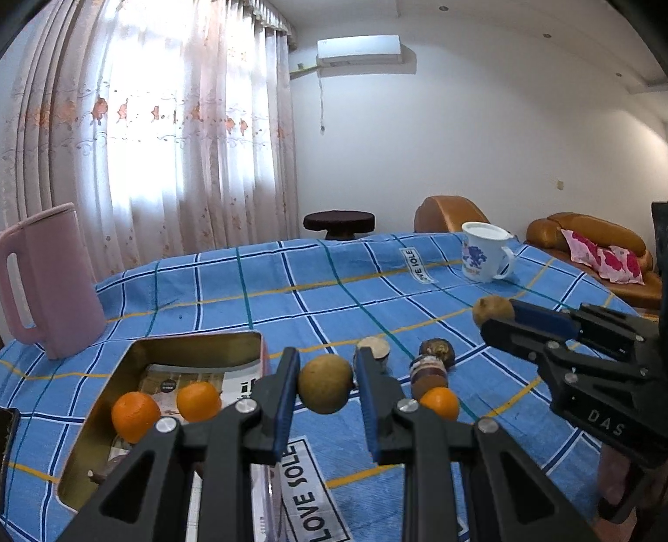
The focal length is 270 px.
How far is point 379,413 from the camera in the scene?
73 mm

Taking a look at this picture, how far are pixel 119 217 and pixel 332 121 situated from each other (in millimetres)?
2124

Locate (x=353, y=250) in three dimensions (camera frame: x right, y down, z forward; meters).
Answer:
(0.035, -0.036, 0.477)

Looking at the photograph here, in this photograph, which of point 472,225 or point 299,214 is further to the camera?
point 299,214

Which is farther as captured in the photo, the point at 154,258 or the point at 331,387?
the point at 154,258

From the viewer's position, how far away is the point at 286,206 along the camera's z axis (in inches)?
93.20

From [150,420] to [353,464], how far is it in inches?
6.35

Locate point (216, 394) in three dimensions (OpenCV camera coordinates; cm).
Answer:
(-9.7, 10.1, 18.9)

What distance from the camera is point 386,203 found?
98.52 inches

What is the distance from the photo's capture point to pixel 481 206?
2.296 metres

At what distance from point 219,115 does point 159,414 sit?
65.90 inches

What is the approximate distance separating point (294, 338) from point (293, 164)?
2.326 m

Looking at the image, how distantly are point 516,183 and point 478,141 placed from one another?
573mm

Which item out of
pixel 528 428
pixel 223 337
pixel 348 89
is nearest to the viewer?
pixel 528 428

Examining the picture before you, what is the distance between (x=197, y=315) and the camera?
35.5 centimetres

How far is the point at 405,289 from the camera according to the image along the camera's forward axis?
16.81 inches

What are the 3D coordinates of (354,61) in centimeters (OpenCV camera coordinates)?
(20.6, -202.9, 198.3)

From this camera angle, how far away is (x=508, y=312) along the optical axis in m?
0.139

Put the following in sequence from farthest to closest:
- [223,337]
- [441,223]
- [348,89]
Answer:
[348,89], [441,223], [223,337]

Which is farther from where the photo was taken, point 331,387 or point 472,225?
point 472,225

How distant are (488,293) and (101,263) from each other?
1.213 meters

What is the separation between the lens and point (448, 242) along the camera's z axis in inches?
21.16

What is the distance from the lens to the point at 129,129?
786 millimetres
